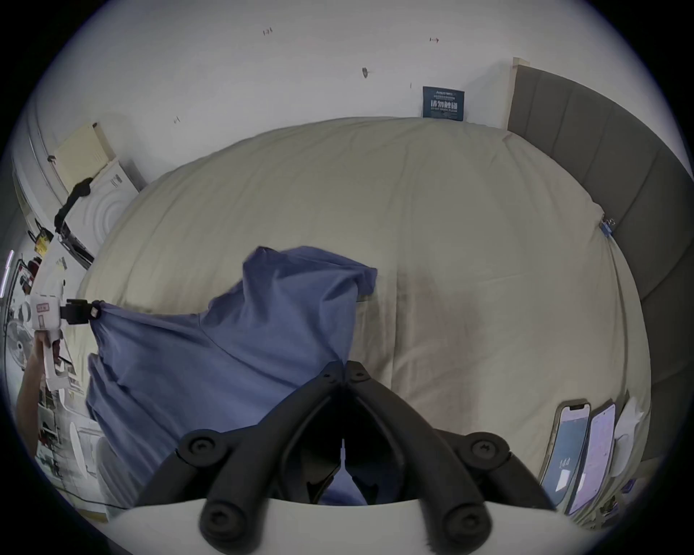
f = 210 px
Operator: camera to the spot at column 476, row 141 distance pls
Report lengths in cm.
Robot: 38
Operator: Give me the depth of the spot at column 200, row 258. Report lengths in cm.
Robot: 31
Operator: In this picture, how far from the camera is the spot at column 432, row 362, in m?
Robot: 0.18
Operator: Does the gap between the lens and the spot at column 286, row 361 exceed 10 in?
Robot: no
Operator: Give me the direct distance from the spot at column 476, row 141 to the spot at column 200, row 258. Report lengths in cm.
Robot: 68
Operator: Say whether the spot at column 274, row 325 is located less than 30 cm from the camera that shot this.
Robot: yes
